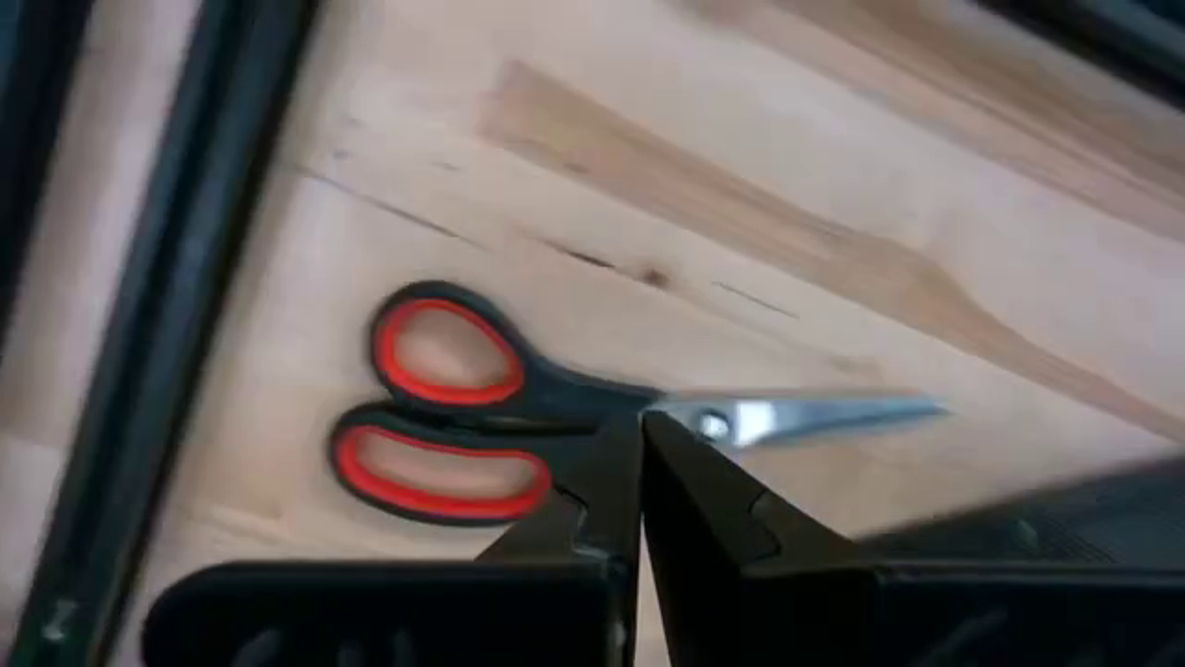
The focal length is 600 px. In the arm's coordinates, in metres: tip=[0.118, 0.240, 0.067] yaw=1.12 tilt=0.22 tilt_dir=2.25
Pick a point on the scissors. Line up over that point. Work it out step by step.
Scissors: at (537, 425)
Where the gripper would land: (607, 362)
Offset right in the picture ≈ -0.022 m
Offset up in the picture ≈ -0.018 m
Picture right, in the arm's axes = (cos(yaw), sin(yaw)) = (cos(1.12), sin(1.12)) = (0.436, 0.900)
Picture up, in the arm's axes = (-sin(yaw), cos(yaw)) = (-0.900, 0.436)
Move = offset right × picture right + offset up × picture up = -0.022 × (0.436, 0.900) + (-0.018) × (-0.900, 0.436) = (0.007, -0.028) m
Goal = tip + move = (0.118, 0.240) + (0.007, -0.028) = (0.125, 0.212) m
Distance to move = √(0.007² + (-0.028)²) = 0.029 m
Lined up before moving (within 0.02 m)? 0.029 ≥ 0.02, so no
